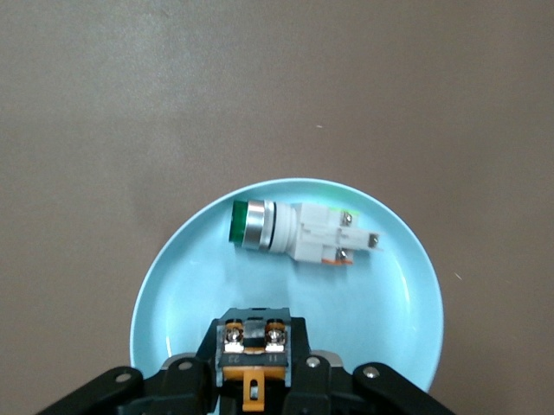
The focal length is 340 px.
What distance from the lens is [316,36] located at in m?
0.20

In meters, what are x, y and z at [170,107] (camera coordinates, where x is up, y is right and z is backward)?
(0.060, -0.063, -0.193)

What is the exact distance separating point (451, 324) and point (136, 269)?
0.689ft

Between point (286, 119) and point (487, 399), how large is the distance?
0.795ft

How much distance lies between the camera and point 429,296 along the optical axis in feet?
0.69

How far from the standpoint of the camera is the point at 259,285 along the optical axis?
20.5cm

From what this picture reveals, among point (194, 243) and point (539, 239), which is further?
point (539, 239)

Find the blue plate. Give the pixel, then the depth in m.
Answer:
[172, 284], 0.195 m

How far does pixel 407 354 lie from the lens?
0.720ft

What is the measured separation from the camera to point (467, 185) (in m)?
0.23

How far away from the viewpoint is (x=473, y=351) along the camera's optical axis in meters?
0.23

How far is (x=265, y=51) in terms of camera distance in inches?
7.88

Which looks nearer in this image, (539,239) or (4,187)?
(4,187)

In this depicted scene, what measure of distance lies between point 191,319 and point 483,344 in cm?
20.2

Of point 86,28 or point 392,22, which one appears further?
point 392,22

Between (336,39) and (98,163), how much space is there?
0.16 meters

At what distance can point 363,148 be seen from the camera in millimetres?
213

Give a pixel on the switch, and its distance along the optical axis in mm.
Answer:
(252, 351), 132 mm

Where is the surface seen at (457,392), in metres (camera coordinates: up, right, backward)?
(-0.128, 0.125, -0.234)
